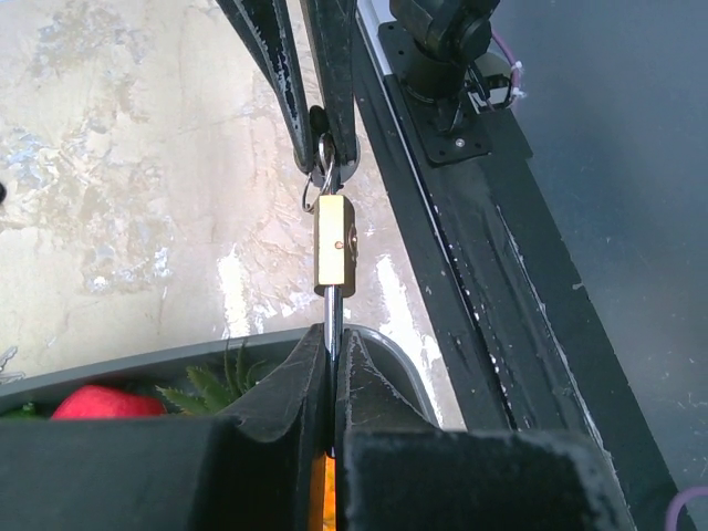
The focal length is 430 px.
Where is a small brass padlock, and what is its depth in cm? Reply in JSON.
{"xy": [335, 227], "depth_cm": 12.2}
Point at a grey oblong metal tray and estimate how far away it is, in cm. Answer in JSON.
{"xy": [138, 373], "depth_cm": 31.5}
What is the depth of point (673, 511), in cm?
33.5
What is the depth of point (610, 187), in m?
0.448
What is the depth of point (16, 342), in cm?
36.4
